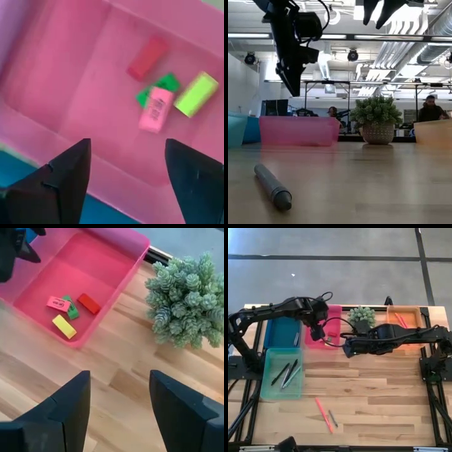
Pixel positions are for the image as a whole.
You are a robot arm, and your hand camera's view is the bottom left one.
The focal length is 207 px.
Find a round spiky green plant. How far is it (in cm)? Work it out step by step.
Location: (193, 290)
Edges: (193, 259), (199, 348)
Size in the image = sqrt((199 - 193)^2 + (348 - 259)^2) = 89 px
Real size ≈ 13.4 cm
Distance = focal length * real size / size in the image = 207 * 13.4 / 89 = 31.2 cm
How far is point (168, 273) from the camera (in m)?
0.29
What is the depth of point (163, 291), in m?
0.31
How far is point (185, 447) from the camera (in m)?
0.07
